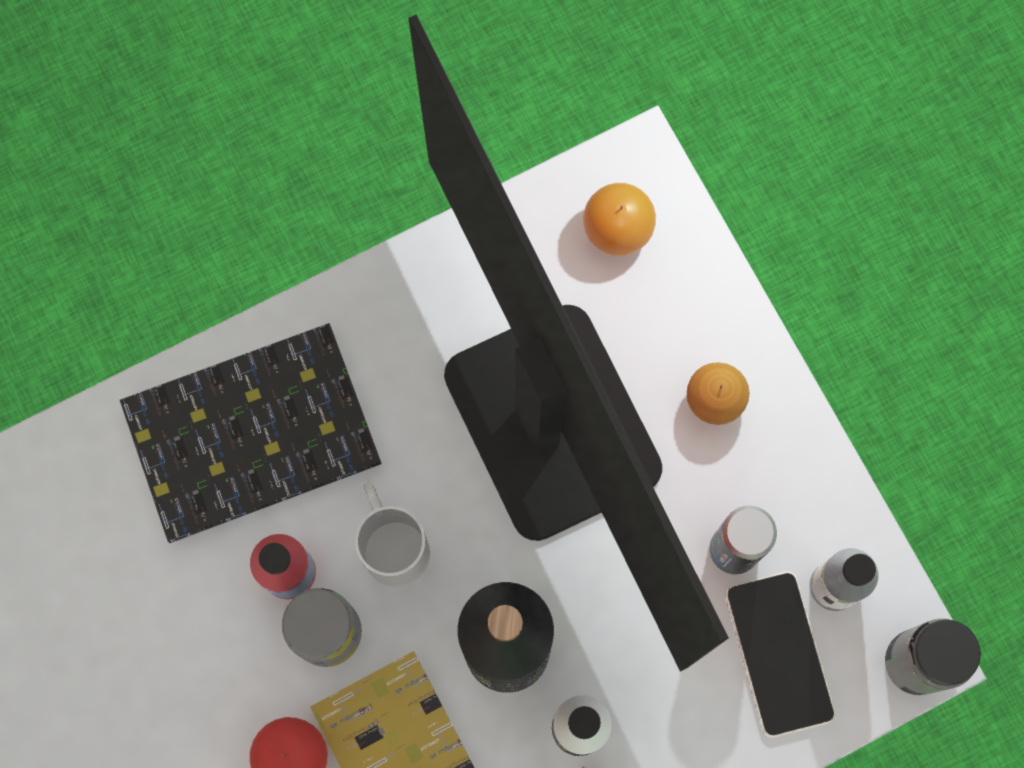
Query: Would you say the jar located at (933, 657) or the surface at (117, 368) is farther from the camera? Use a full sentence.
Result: When the jar located at (933, 657) and the surface at (117, 368) are compared by camera distance, the farther is the surface at (117, 368).
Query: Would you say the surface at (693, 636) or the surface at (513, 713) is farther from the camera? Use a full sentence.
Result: When the surface at (693, 636) and the surface at (513, 713) are compared by camera distance, the farther is the surface at (513, 713).
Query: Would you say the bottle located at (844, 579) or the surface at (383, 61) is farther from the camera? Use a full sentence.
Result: When the bottle located at (844, 579) and the surface at (383, 61) are compared by camera distance, the farther is the surface at (383, 61).
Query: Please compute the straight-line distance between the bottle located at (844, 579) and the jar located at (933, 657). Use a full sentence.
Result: The straight-line distance between the bottle located at (844, 579) and the jar located at (933, 657) is 0.11 metres.
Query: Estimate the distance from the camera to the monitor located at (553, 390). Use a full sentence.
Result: Seen from the camera, the monitor located at (553, 390) lies at a depth of 1.64 metres.
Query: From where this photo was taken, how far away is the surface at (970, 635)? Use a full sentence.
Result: The estimated depth of the surface at (970, 635) from the camera is 1.73 metres.
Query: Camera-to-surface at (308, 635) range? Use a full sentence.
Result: The camera is separated from the surface at (308, 635) by 1.77 metres.
